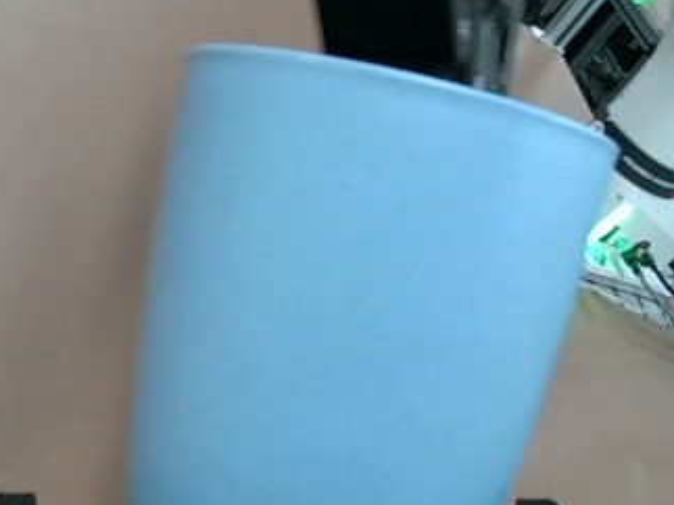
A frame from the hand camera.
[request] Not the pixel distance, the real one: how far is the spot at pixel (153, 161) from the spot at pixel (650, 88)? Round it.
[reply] Around 66 centimetres.
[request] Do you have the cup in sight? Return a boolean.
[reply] True
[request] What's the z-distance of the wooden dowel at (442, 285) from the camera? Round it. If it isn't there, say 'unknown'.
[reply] unknown
